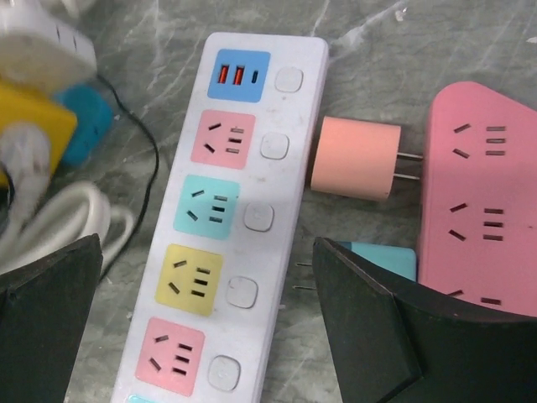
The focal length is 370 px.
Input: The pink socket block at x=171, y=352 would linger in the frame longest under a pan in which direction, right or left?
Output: left
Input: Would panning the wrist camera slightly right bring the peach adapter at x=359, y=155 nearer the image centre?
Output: yes
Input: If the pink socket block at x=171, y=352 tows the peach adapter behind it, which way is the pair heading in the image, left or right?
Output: left
